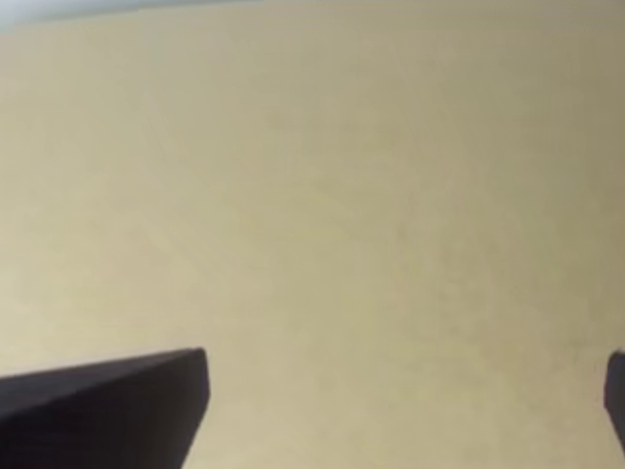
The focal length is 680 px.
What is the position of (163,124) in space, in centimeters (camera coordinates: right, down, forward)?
(-10.2, -7.3, 44.3)

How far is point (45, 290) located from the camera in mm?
376

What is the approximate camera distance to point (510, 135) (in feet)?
1.401

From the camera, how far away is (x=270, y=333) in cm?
35.6

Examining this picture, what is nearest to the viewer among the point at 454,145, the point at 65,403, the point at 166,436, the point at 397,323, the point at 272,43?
the point at 65,403

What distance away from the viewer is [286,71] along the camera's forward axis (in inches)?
18.38

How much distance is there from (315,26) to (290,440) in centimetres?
31.0

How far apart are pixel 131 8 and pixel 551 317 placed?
512 millimetres

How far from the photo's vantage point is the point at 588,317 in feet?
1.152

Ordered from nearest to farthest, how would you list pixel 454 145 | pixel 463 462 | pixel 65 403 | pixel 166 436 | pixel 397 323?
pixel 65 403
pixel 166 436
pixel 463 462
pixel 397 323
pixel 454 145

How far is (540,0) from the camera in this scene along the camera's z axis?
0.509 meters

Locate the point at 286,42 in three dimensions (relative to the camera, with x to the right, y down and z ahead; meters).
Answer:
(-0.021, -0.142, 0.485)

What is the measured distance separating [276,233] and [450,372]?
12.7cm

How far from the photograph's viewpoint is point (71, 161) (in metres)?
0.429

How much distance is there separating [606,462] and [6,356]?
0.327 m

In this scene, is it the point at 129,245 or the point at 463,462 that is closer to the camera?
the point at 463,462

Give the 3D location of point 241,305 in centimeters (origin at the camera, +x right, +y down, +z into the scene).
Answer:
(-3.9, 3.9, 36.6)

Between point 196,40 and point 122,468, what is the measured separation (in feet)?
1.473

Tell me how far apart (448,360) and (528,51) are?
0.846 feet

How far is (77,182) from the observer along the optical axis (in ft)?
1.371

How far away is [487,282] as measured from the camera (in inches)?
14.44

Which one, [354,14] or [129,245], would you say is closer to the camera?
[129,245]
